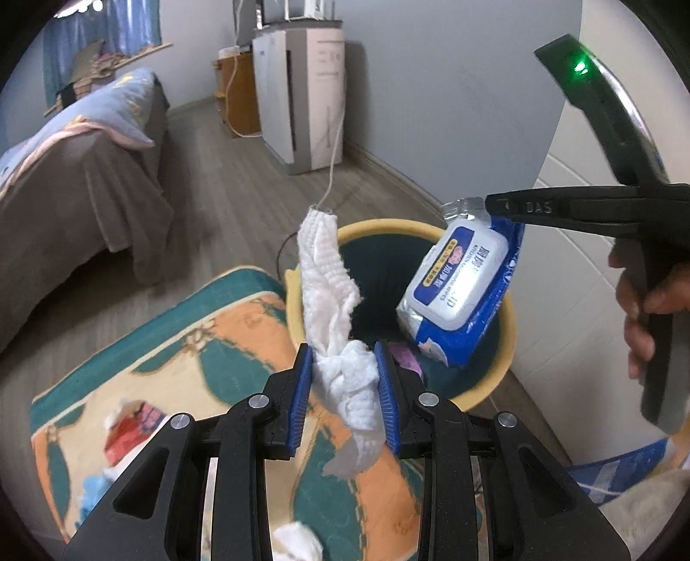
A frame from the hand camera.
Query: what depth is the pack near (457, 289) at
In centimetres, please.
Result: 19.6
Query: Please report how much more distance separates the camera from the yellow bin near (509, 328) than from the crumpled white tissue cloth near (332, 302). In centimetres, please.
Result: 11.9
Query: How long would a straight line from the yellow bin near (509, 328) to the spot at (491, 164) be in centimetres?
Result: 45.8
